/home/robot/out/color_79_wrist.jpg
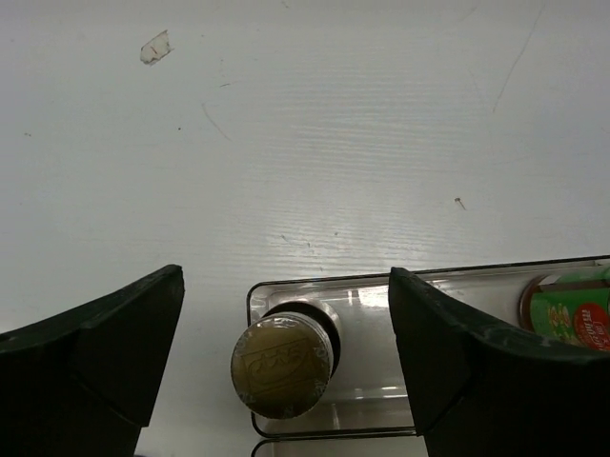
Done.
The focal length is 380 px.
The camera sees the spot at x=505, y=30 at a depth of eleven inches.
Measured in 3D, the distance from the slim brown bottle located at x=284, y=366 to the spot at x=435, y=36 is eleven inches.
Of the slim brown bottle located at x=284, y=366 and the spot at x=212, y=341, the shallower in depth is the slim brown bottle located at x=284, y=366.
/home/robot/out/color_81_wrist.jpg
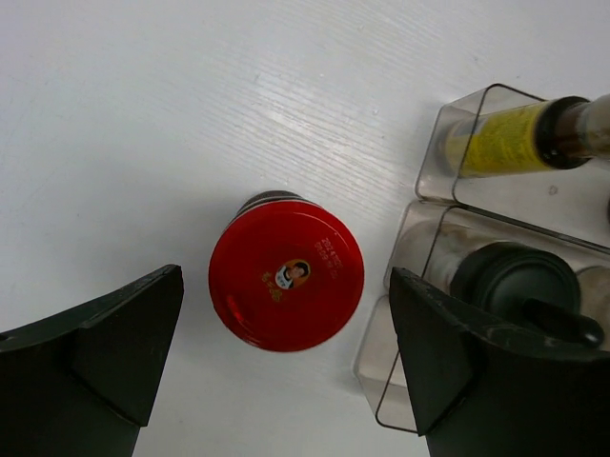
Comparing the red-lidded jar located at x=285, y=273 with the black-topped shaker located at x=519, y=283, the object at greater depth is the black-topped shaker.
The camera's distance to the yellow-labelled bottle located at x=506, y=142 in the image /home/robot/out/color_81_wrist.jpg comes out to eight inches.
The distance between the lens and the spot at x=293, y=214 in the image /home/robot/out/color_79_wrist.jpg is eleven inches.
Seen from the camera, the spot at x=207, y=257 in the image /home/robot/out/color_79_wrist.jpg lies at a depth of eleven inches.
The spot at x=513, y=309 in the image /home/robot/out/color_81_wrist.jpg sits eight inches from the camera.
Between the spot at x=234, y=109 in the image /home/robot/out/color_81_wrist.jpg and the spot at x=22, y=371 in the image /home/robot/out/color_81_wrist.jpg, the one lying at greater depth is the spot at x=234, y=109 in the image /home/robot/out/color_81_wrist.jpg.
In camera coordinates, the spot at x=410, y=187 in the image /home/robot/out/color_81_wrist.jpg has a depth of twelve inches.
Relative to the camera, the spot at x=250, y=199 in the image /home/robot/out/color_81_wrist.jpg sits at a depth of eleven inches.
